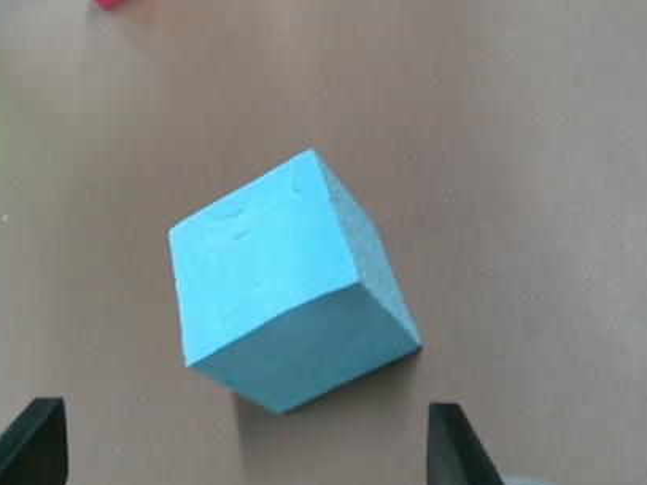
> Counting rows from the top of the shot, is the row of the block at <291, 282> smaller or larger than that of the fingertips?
Smaller
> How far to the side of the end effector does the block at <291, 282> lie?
Right: 1.1 centimeters
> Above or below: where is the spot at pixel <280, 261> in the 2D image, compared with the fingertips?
Above
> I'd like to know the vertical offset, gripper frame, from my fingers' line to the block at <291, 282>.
Up: 2.9 centimeters
